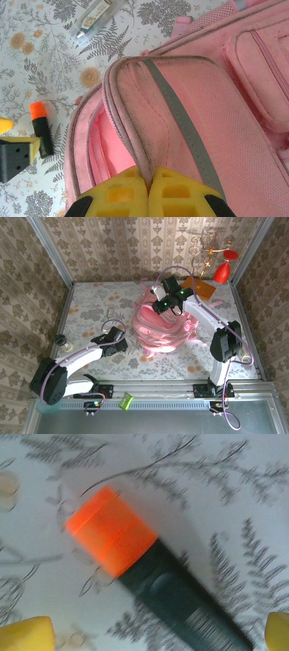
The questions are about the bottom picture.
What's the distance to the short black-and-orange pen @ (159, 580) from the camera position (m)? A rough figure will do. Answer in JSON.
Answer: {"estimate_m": 0.11}
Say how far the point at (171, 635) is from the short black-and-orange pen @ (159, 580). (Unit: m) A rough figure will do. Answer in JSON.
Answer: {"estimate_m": 0.04}
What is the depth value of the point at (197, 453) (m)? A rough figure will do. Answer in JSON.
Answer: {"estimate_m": 0.12}
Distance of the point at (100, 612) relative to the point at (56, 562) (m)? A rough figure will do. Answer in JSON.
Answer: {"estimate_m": 0.03}
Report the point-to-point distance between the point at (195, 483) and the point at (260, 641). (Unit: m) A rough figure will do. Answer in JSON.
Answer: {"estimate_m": 0.09}
